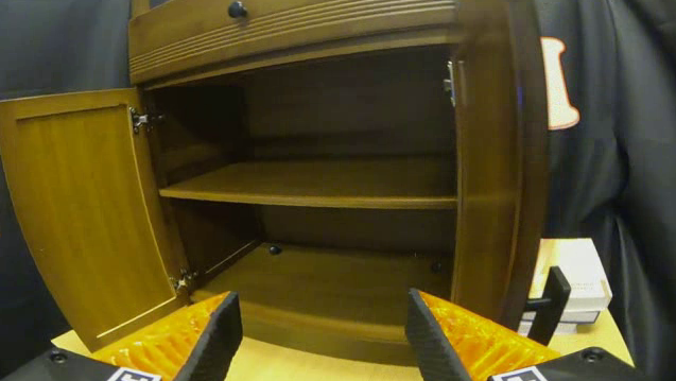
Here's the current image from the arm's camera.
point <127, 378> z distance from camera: 7 centimetres.
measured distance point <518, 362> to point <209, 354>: 11 centimetres.
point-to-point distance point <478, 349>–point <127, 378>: 11 centimetres.
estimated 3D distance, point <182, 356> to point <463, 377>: 9 centimetres.
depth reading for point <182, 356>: 10 centimetres.
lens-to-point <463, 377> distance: 8 centimetres.
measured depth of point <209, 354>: 11 centimetres.
